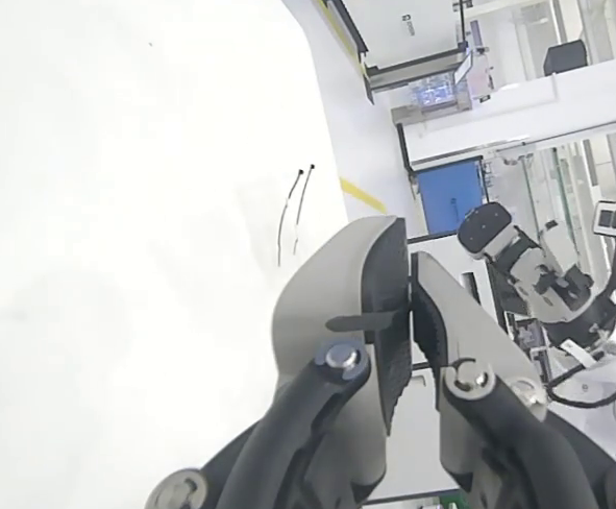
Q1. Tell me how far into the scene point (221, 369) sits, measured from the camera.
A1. It's roughly 37.3 cm from the lens.

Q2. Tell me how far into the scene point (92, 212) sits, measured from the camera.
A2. It's roughly 28.4 cm from the lens.

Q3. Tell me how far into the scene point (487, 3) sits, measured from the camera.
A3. It's roughly 356.9 cm from the lens.

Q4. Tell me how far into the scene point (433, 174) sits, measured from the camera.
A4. It's roughly 337.2 cm from the lens.

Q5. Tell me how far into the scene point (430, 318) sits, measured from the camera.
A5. It's roughly 10.6 cm from the lens.

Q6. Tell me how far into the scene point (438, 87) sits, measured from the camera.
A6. It's roughly 314.0 cm from the lens.

